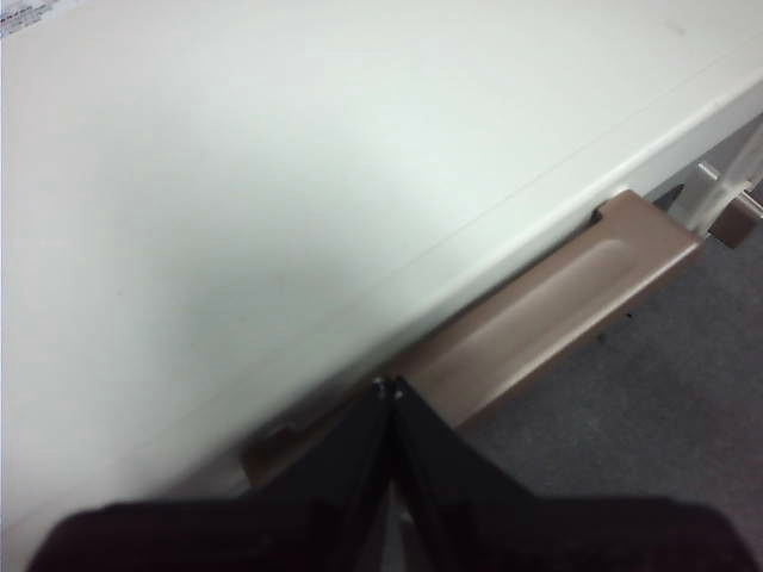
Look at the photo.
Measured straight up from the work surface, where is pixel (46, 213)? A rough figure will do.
0 centimeters
